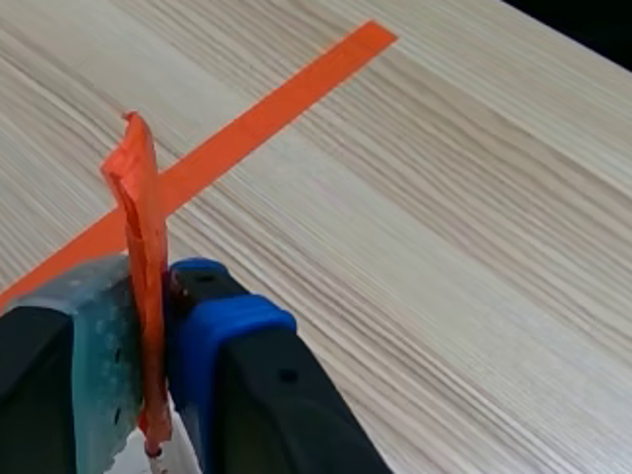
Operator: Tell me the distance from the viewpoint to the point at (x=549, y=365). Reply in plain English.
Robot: The camera's distance to the point at (x=549, y=365) comes out to 314 millimeters.
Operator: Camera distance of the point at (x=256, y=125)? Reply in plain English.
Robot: The point at (x=256, y=125) is at a depth of 373 millimeters.
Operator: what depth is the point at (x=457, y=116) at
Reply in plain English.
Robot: The camera sees the point at (x=457, y=116) at a depth of 388 millimeters.
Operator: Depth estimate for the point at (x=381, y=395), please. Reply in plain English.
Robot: The z-distance from the camera to the point at (x=381, y=395) is 299 millimeters.
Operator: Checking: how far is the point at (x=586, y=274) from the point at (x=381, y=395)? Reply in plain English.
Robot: distance from the point at (x=586, y=274) to the point at (x=381, y=395) is roughly 109 millimeters
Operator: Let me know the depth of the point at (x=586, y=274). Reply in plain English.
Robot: In this image, the depth of the point at (x=586, y=274) is roughly 340 millimeters.
